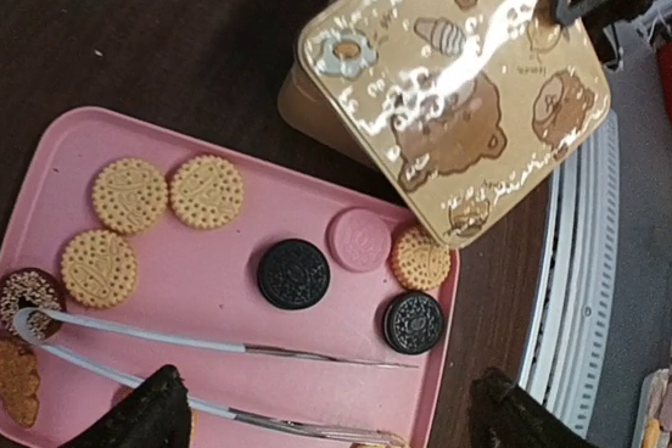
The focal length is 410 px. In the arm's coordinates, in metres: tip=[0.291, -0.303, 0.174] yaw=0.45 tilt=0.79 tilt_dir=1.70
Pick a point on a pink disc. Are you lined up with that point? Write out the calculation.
Pink disc: at (360, 239)
Going straight down, the gripper lands at: (251, 343)
Error right in the image ≈ 0.074 m
Error up in the image ≈ 0.070 m
Image right, in the arm's axes = (cos(yaw), sin(yaw)) = (cos(0.45), sin(0.45)) = (0.900, 0.435)
Image up, in the arm's axes = (-sin(yaw), cos(yaw)) = (-0.435, 0.900)
Move = error right * image right + error up * image up = 0.074 * (0.900, 0.435) + 0.070 * (-0.435, 0.900) = (0.036, 0.095) m
Goal = tip + move = (0.291, -0.303) + (0.036, 0.095) = (0.327, -0.208) m
Length of the move = sqrt(0.036^2 + 0.095^2) = 0.102 m
Lined up (within 0.02 m)? 0.102 >= 0.02, so no
